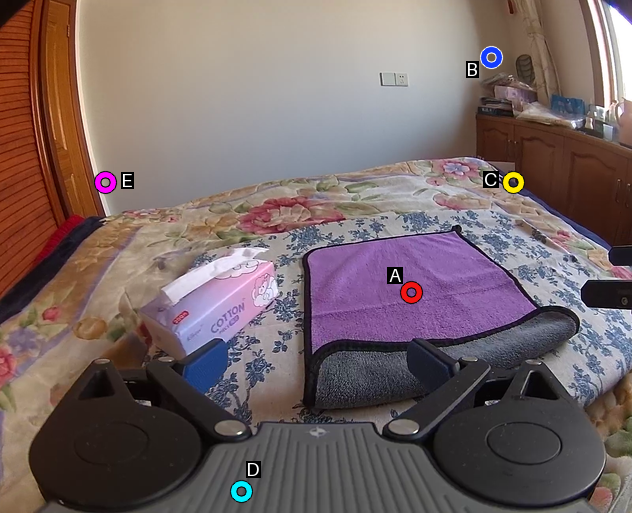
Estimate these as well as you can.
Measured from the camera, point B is 1.32 m away.
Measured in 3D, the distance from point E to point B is 2.70 m.
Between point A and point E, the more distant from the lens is point E.
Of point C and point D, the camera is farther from point C.
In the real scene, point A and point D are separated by 0.34 m, point to point.
